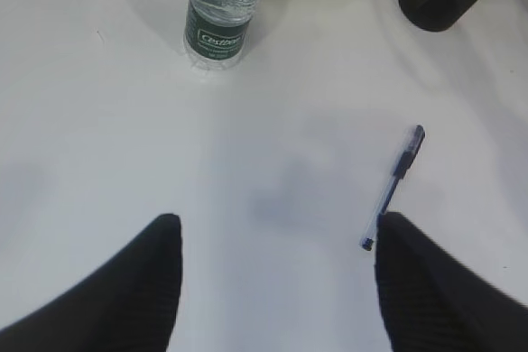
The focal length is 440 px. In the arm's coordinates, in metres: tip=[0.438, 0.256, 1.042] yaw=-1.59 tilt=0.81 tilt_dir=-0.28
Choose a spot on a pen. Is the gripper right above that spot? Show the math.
Pen: at (407, 158)
Spot straight below the gripper: (185, 293)
Error right in the picture ≈ 0.210 m
Error up in the picture ≈ 0.134 m
Picture right, in the arm's axes = (cos(yaw), sin(yaw)) = (cos(-1.59), sin(-1.59)) = (-0.019, -1.000)
Picture up, in the arm's axes = (-sin(yaw), cos(yaw)) = (1.000, -0.019)
Move = error right × picture right + error up × picture up = 0.210 × (-0.019, -1.000) + 0.134 × (1.000, -0.019) = (0.130, -0.213) m
New position = tip + move = (0.438, 0.256) + (0.130, -0.213) = (0.568, 0.043) m
Length of the move = √(0.130² + (-0.213)²) = 0.250 m
Lined up (within 0.02 m)? 0.250 ≥ 0.02, so no
